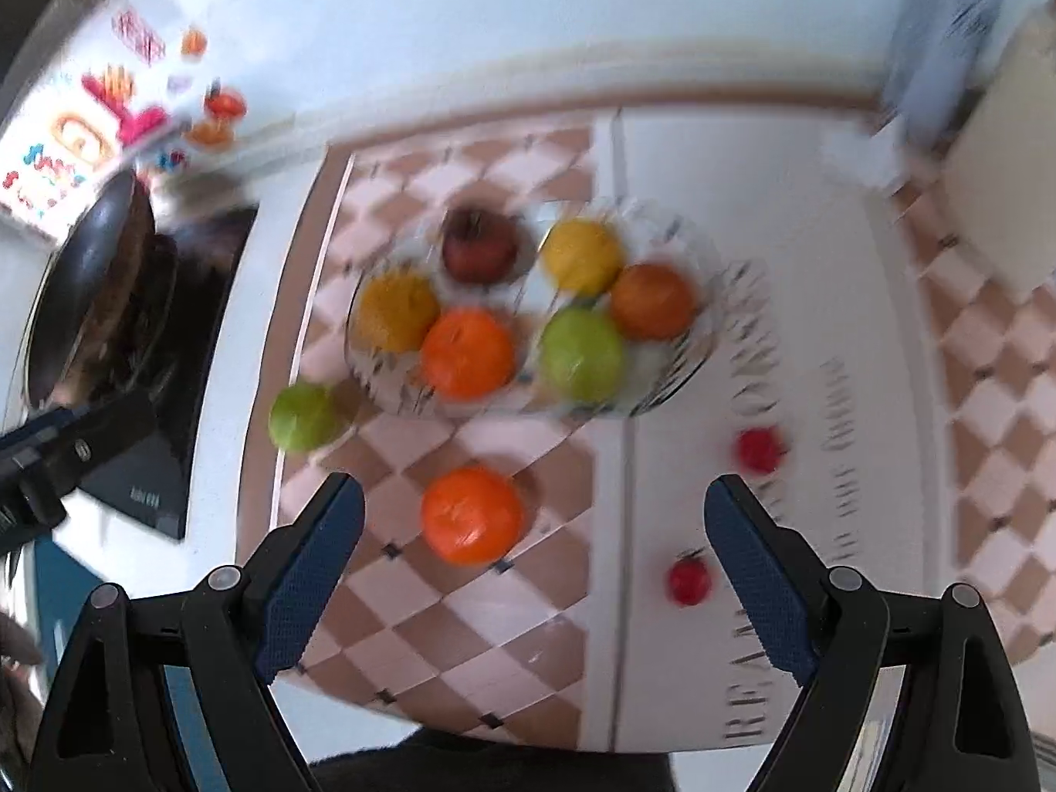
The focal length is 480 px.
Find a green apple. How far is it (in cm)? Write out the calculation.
Position in the image: (580, 342)
Edge pixels: (582, 307), (582, 402)
Span in the image = 402 - 307 = 95 px
Physical span ≈ 5.8 cm
Distance from the camera = focal length × physical span / span in the image = 480 × 5.8 / 95 = 29.3 cm
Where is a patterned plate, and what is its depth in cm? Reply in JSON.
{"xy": [653, 234], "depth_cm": 33.5}
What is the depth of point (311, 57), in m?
0.384
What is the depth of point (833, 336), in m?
0.299
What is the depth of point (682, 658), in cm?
24.9
